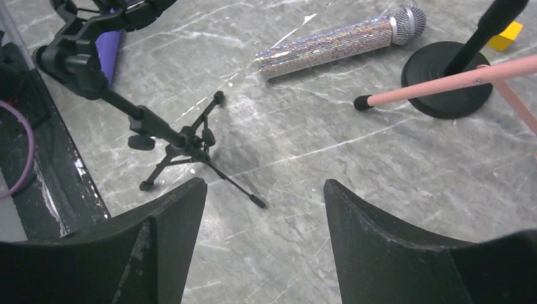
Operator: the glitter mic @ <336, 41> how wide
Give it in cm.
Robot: 3.9 cm
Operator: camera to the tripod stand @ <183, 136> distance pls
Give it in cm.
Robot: 30.2 cm
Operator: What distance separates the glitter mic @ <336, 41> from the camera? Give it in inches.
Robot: 14.6 in
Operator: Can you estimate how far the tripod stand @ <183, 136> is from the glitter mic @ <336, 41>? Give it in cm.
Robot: 23.6 cm
